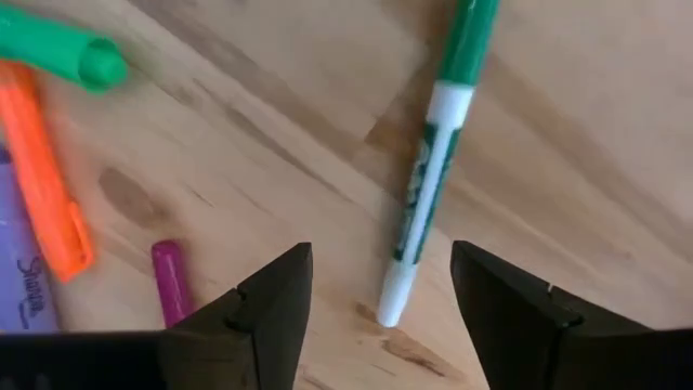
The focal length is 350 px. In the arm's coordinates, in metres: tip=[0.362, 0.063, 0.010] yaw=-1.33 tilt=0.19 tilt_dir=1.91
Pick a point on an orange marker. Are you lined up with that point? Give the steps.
Orange marker: pixel (49, 185)
Going straight down, the gripper lands at: (391, 228)
Gap right in the picture ≈ -0.128 m
Gap up in the picture ≈ 0.013 m
Picture right, in the arm's axes = (cos(yaw), sin(yaw)) = (cos(-1.33), sin(-1.33)) = (0.238, -0.971)
Picture up, in the arm's axes = (-sin(yaw), cos(yaw)) = (0.971, 0.238)
Move = gap right * picture right + gap up * picture up = -0.128 * (0.238, -0.971) + 0.013 * (0.971, 0.238) = (-0.018, 0.127) m
Goal = tip + move = (0.362, 0.063) + (-0.018, 0.127) = (0.344, 0.190) m
Distance to move = sqrt((-0.018)^2 + 0.127^2) = 0.128 m
Lined up (within 0.02 m)? 0.128 >= 0.02, so no
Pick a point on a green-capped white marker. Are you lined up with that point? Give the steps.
Green-capped white marker: pixel (427, 185)
Going straight down, the gripper lands at: (391, 228)
Gap right in the picture ≈ 0.011 m
Gap up in the picture ≈ 0.020 m
Picture right, in the arm's axes = (cos(yaw), sin(yaw)) = (cos(-1.33), sin(-1.33)) = (0.238, -0.971)
Picture up, in the arm's axes = (-sin(yaw), cos(yaw)) = (0.971, 0.238)
Move = gap right * picture right + gap up * picture up = 0.011 * (0.238, -0.971) + 0.020 * (0.971, 0.238) = (0.022, -0.006) m
Goal = tip + move = (0.362, 0.063) + (0.022, -0.006) = (0.384, 0.057) m
Distance to move = sqrt(0.022^2 + (-0.006)^2) = 0.023 m
Lined up (within 0.02 m)? 0.023 >= 0.02, so no
